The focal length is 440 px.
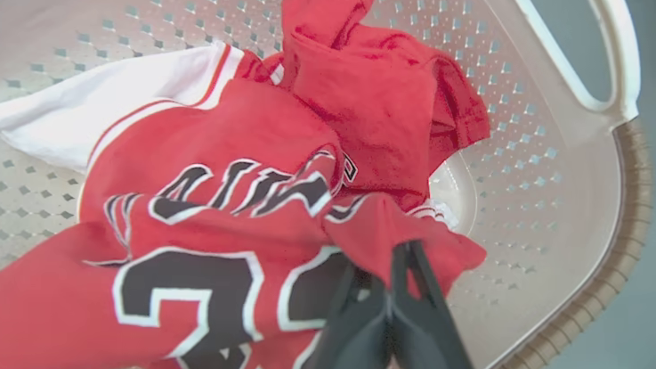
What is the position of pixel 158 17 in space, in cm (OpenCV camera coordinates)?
(-8.1, -8.1, 22.9)

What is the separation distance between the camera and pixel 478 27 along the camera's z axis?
209mm

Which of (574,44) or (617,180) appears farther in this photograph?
(574,44)

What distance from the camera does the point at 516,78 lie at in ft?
0.669

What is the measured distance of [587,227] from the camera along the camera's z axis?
17.4 cm

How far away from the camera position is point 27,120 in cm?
23.1

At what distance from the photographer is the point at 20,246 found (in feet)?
0.836

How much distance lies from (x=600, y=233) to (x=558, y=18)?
24.3 cm

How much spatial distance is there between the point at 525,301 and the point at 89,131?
0.760ft

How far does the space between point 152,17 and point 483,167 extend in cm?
19.6

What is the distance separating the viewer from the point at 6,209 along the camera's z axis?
0.811ft

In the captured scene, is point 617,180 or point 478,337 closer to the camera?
point 617,180

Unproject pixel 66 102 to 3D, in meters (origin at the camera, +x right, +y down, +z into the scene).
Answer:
(-0.127, -0.040, 0.235)

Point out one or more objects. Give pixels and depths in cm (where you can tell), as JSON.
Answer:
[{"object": "clothing", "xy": [222, 173]}, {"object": "basket", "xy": [614, 198], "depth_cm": 16.4}]

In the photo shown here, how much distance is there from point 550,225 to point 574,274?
3.4 cm

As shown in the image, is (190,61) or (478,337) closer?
(478,337)

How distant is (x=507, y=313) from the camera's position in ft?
0.616

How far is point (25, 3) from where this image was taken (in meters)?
0.188
